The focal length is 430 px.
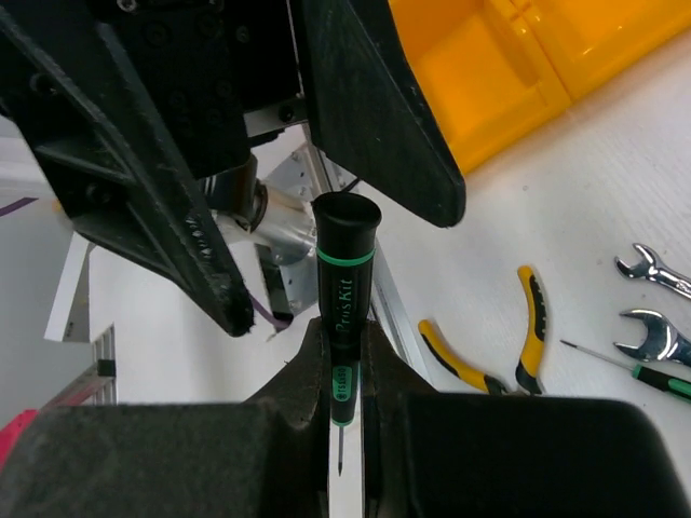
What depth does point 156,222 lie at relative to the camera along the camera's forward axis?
0.310ft

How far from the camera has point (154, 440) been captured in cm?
3.2

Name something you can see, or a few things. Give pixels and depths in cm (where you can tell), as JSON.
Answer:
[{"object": "green ring", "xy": [346, 261]}, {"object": "green screwdriver", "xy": [653, 375], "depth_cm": 26.8}]

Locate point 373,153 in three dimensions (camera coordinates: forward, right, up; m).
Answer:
(0.124, 0.007, 0.032)

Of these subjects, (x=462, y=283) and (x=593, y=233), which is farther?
(x=462, y=283)

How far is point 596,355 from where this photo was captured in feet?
0.964

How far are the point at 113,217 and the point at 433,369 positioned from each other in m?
0.301

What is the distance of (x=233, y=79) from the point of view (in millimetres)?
134

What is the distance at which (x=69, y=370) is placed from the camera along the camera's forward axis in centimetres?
111.6

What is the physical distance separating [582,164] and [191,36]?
1.006ft

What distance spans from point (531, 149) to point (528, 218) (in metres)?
0.061

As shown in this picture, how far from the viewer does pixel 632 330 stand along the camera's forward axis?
28.5cm

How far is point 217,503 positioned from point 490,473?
0.064 ft

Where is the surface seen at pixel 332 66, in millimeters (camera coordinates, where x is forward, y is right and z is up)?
(123, -5, 57)

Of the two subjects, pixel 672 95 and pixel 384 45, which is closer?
pixel 384 45

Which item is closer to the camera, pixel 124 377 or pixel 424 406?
pixel 424 406

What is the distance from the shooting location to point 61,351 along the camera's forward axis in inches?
43.73

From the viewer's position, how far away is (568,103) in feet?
1.041
